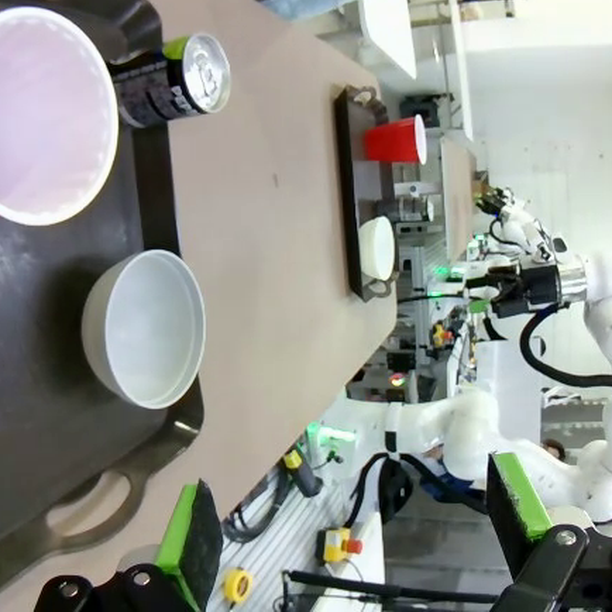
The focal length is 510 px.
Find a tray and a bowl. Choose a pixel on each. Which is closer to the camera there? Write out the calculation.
Tray: at (0, 427), depth ≈ 28.3 cm
Bowl: at (144, 312), depth ≈ 38.3 cm
Comparison: 28.3 < 38.3
Answer: tray
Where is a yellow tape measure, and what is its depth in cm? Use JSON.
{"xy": [239, 583], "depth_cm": 77.1}
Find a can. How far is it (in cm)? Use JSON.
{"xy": [182, 79], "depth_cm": 32.6}
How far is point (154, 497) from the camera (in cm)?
42.0
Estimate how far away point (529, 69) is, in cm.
417.3
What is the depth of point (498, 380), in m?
2.628
